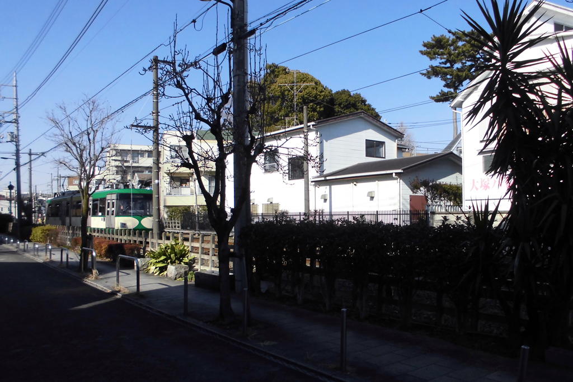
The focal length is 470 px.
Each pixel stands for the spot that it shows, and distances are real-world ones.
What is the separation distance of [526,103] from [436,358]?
11.6ft

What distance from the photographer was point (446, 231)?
6.89 meters

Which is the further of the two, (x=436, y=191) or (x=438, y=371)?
(x=436, y=191)

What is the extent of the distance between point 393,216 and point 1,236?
31.7 meters

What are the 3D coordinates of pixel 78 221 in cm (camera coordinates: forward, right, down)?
(3089, -1354, 200)

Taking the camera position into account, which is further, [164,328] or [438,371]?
[164,328]

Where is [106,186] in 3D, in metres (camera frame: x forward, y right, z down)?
(40.16, -15.28, -0.38)

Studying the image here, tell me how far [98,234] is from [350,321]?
22.1 m

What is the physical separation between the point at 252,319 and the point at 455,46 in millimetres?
34139

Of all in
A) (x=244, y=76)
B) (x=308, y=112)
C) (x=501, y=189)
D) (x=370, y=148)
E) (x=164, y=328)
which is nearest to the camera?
(x=164, y=328)

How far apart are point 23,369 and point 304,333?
4047mm

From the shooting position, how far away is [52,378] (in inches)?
230

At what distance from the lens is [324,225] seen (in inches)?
358

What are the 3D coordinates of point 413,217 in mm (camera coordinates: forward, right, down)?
(19594, 5236, 1110)

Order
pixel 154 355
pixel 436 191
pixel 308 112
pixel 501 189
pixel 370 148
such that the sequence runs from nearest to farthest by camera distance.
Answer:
1. pixel 154 355
2. pixel 501 189
3. pixel 436 191
4. pixel 370 148
5. pixel 308 112

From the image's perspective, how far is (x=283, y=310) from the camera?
9.57 m

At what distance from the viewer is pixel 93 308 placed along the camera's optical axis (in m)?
10.4

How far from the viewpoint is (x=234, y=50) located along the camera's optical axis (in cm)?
1073

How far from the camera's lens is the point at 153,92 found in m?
15.9

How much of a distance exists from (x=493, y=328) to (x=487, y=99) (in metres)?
3.55

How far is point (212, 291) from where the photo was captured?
11914 mm

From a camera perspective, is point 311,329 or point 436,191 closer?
point 311,329

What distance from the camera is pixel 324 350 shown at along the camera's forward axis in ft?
22.3
